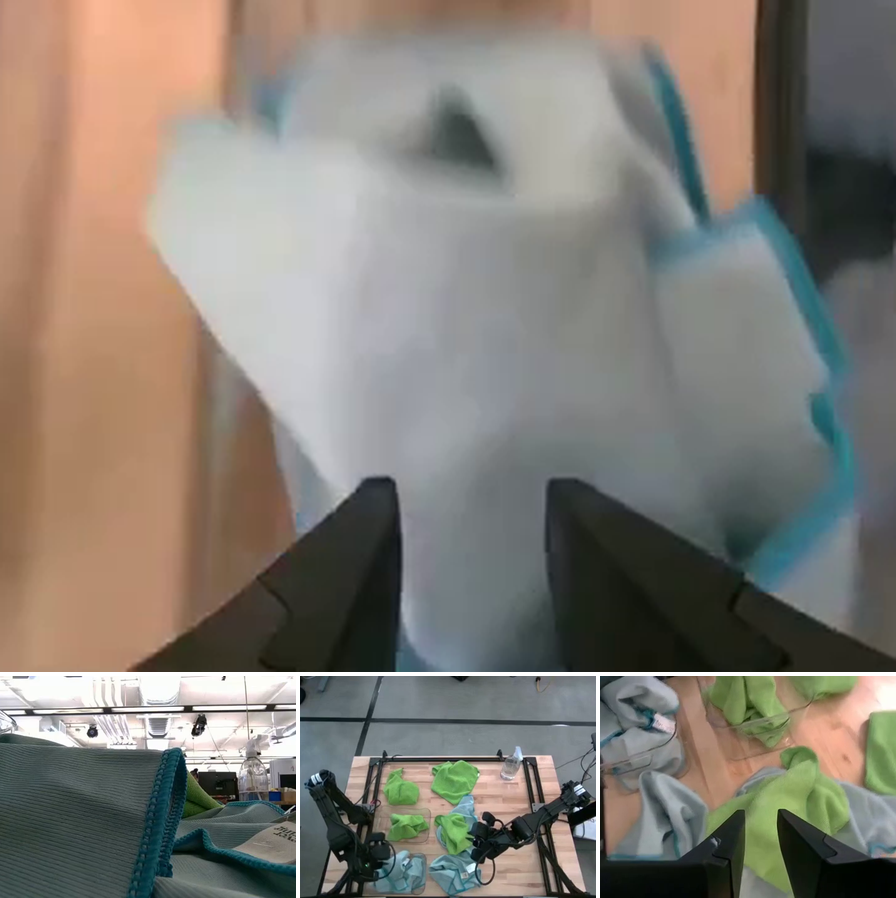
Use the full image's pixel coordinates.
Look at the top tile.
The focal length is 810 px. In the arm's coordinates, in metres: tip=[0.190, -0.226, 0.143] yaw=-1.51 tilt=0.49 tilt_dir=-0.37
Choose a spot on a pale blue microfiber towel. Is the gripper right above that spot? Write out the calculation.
Pale blue microfiber towel: pixel (471, 339)
Going straight down, the gripper lands at: (427, 500)
Gap right in the picture ~ 0.006 m
Gap up in the picture ~ 0.027 m
Picture right, in the arm's axes = (cos(yaw), sin(yaw)) = (cos(-1.51), sin(-1.51)) = (0.061, -0.998)
Picture up, in the arm's axes = (-sin(yaw), cos(yaw)) = (0.998, 0.061)
Move = gap right * picture right + gap up * picture up = 0.006 * (0.061, -0.998) + 0.027 * (0.998, 0.061) = (0.027, -0.004) m
Goal = tip + move = (0.190, -0.226) + (0.027, -0.004) = (0.217, -0.230) m
Length of the move = sqrt(0.027**2 + (-0.004)**2) = 0.027 m
Lined up (within 0.02 m)? 0.027 >= 0.02, so no
